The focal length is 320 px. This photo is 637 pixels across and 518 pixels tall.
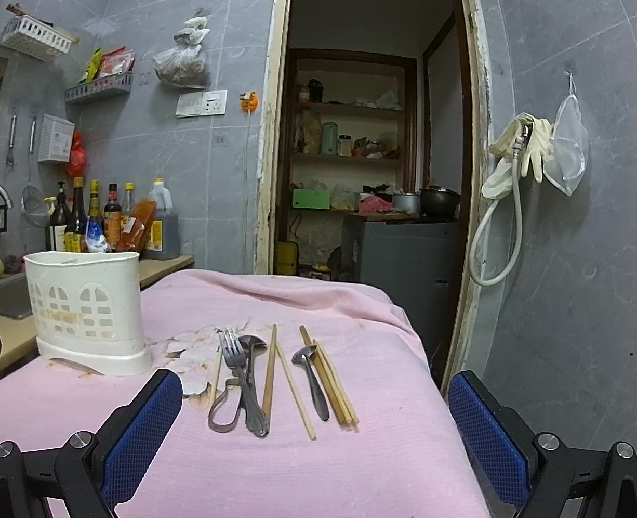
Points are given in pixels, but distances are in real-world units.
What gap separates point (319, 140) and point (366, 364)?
2.090 meters

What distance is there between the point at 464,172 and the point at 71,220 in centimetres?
134.4

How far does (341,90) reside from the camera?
216.8cm

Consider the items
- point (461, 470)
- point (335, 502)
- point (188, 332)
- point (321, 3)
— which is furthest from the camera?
point (321, 3)

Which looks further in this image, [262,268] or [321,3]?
[321,3]

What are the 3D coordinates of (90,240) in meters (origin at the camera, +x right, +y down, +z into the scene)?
(-0.685, -0.067, 0.784)

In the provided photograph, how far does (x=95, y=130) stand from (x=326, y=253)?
1.625 meters

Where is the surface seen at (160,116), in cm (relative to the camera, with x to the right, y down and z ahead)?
(-53.2, -49.3, 91.7)

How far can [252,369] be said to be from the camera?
0.337 meters

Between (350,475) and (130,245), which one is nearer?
(350,475)

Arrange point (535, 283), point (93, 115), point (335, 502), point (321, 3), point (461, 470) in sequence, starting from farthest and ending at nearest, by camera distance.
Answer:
1. point (321, 3)
2. point (93, 115)
3. point (535, 283)
4. point (461, 470)
5. point (335, 502)

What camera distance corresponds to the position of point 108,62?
0.805m

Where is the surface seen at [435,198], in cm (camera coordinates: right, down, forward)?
(54.6, -28.6, 141.6)

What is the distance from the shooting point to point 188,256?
3.192 ft

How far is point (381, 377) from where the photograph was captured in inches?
12.68

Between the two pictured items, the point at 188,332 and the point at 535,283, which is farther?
the point at 535,283

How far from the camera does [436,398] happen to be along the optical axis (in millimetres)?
289

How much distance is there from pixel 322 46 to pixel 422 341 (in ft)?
6.855

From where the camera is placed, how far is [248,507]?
15.5 centimetres

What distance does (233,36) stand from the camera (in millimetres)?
874

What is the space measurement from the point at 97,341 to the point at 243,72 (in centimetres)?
93.7

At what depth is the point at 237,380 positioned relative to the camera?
31.2cm

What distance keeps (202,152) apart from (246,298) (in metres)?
0.609
